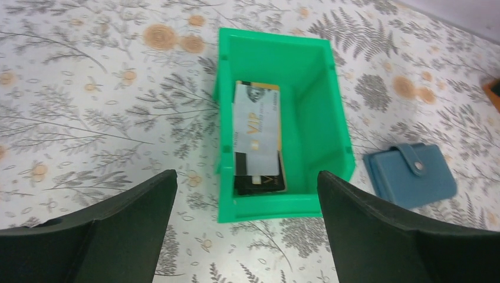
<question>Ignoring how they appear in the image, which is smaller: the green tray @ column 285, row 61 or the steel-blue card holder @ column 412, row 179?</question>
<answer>steel-blue card holder</answer>
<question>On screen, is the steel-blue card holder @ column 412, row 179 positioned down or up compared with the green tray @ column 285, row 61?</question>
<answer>down</answer>
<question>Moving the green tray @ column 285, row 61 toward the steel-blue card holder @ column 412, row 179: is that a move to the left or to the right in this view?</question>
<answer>right</answer>
